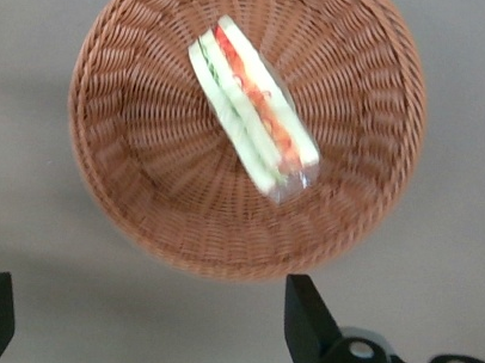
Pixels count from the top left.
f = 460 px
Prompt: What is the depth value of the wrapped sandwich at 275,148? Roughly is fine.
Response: 32 centimetres

